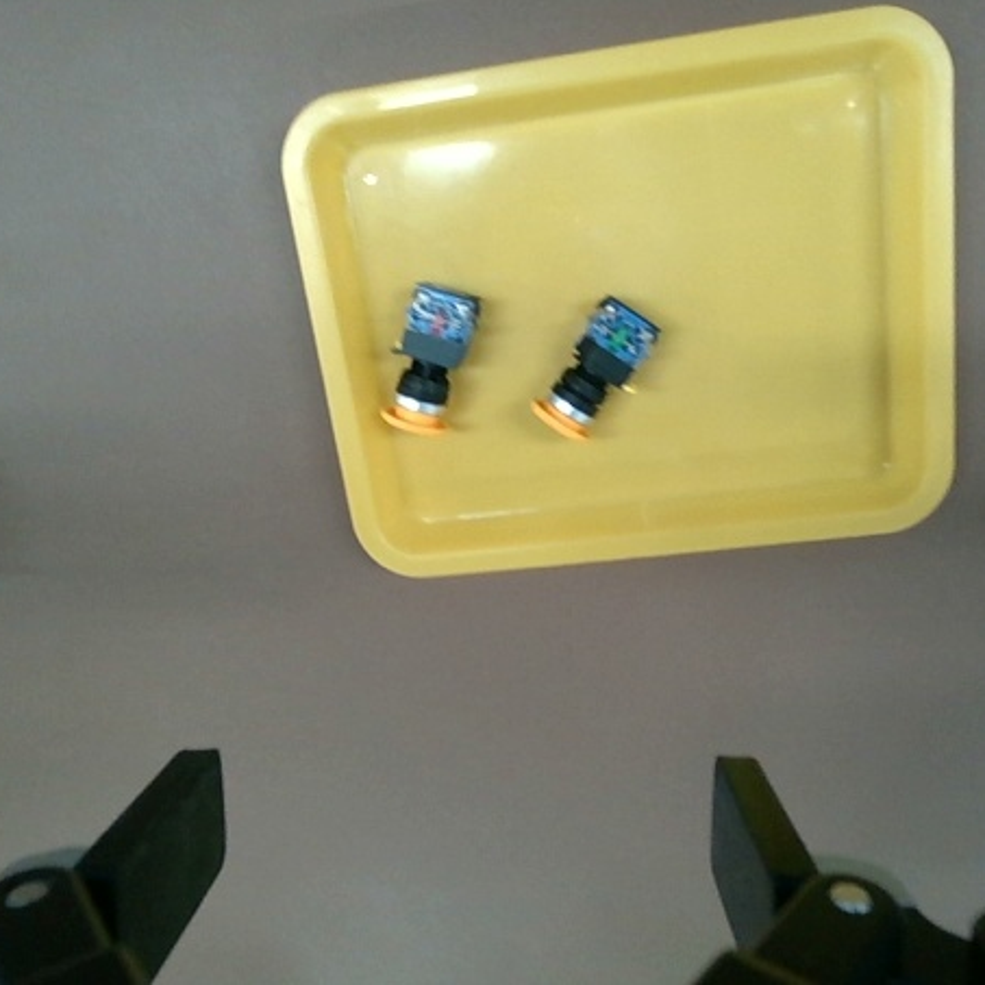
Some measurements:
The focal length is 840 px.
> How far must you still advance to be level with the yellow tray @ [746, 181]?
0.302 meters forward.
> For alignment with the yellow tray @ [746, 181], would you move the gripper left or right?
Hmm, right.
